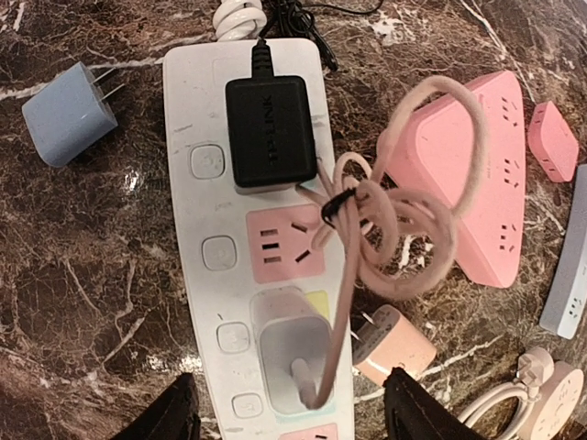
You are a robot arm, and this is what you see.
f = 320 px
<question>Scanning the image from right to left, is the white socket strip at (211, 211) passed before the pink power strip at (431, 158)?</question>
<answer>no</answer>
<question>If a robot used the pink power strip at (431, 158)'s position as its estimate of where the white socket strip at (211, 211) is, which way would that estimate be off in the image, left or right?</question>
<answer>right</answer>
